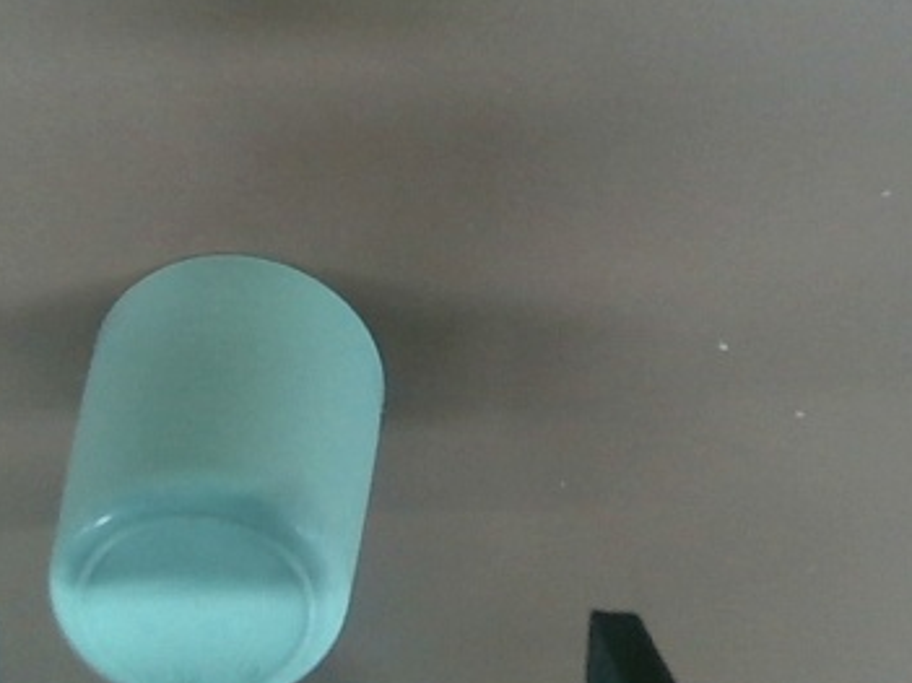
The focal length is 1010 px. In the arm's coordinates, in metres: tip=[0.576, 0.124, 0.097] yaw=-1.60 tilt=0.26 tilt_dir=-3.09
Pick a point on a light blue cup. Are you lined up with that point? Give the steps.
Light blue cup: pixel (219, 473)
Where the gripper would land: (304, 567)
Gap right in the image ≈ -0.015 m
Gap up in the image ≈ 0.016 m
Image right, in the arm's axes = (cos(yaw), sin(yaw)) = (cos(-1.60), sin(-1.60)) = (-0.029, -1.000)
Image up, in the arm's axes = (-sin(yaw), cos(yaw)) = (1.000, -0.029)
Move = gap right * image right + gap up * image up = -0.015 * (-0.029, -1.000) + 0.016 * (1.000, -0.029) = (0.016, 0.015) m
Goal = tip + move = (0.576, 0.124) + (0.016, 0.015) = (0.592, 0.139) m
Distance to move = sqrt(0.016^2 + 0.015^2) = 0.022 m
Lined up (within 0.02 m)? 0.022 >= 0.02, so no
